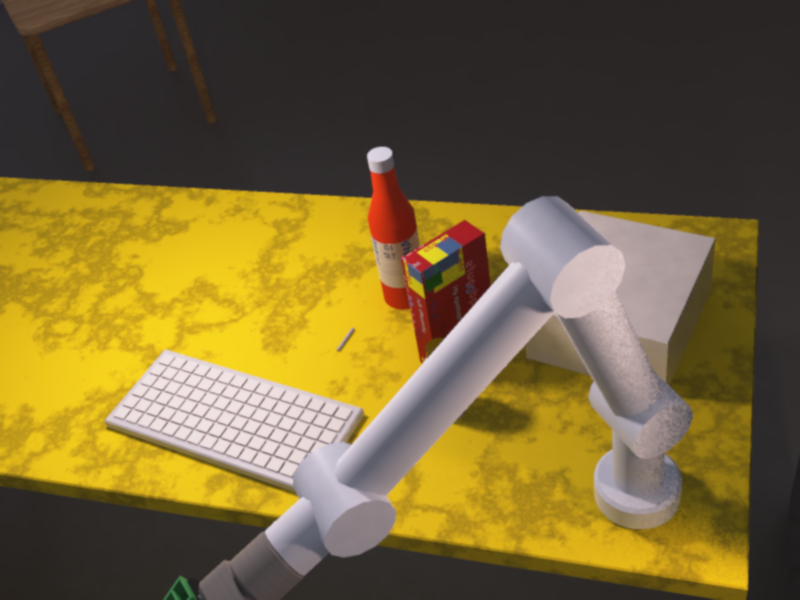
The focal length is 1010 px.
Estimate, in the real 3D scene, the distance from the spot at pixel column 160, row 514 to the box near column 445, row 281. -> 3.5 ft
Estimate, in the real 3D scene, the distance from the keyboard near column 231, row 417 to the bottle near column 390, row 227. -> 1.0 ft
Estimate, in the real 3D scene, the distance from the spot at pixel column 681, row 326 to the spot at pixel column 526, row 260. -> 1.5 ft
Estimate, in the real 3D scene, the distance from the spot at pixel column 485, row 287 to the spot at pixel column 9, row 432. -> 2.1 ft
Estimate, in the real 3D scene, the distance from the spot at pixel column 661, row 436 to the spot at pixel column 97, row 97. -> 8.8 ft
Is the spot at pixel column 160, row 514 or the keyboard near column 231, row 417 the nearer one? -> The keyboard near column 231, row 417
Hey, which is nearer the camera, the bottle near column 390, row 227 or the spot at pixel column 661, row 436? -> The spot at pixel column 661, row 436
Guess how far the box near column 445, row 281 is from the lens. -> 3.8 ft
